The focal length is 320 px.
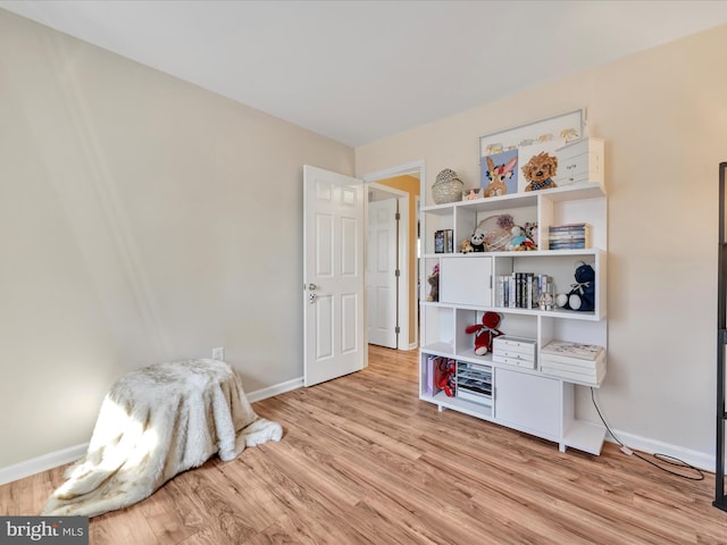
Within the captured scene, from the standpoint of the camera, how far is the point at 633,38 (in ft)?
5.88

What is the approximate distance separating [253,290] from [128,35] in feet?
5.74

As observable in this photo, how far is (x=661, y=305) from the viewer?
1854 millimetres

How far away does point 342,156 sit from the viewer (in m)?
3.36

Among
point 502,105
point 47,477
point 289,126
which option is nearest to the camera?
point 47,477

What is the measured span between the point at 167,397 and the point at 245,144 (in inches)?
75.0

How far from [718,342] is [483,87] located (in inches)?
78.7

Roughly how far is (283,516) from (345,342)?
1856 mm

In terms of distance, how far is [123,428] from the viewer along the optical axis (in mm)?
1688

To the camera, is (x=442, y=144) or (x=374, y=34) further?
(x=442, y=144)

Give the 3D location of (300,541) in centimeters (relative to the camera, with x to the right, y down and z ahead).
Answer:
(-25, 108, 129)

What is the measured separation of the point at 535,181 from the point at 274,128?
2.10m

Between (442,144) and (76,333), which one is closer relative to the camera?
(76,333)

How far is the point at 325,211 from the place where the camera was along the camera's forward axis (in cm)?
303

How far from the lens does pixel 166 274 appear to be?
217cm

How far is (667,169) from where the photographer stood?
6.03 ft

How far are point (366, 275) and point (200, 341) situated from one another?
1.69 metres

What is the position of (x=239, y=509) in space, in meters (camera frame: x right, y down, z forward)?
(-0.57, 1.08, 1.46)

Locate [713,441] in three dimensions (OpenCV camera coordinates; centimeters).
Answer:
(186, 90, 171)

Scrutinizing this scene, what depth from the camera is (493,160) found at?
242cm

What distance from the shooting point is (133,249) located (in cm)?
203

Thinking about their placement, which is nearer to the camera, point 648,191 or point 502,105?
point 648,191

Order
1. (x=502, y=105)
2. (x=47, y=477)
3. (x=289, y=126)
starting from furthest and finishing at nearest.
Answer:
(x=289, y=126) → (x=502, y=105) → (x=47, y=477)
